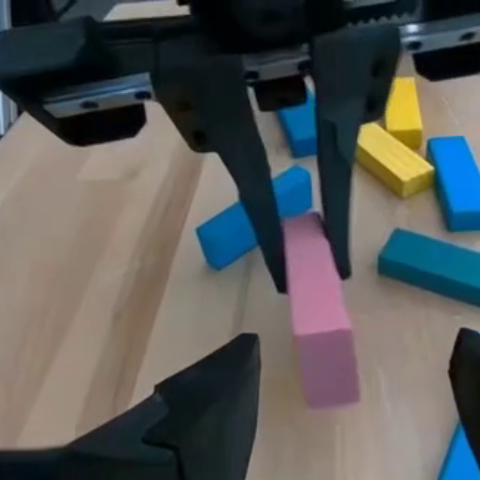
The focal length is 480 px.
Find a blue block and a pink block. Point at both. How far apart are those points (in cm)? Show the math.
Blue block: pixel (461, 191), depth ≈ 27.7 cm
Pink block: pixel (316, 297), depth ≈ 12.6 cm
Gap in the image plane ≈ 10.0 cm
Depth gap = 27.7 - 12.6 = 15.1 cm
Total distance = √(gap in the image plane² + depth gap²) = √(10.0² + 15.1²) = 18.1 cm
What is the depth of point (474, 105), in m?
0.367
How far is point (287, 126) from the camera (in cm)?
34.4
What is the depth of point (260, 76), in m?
0.175
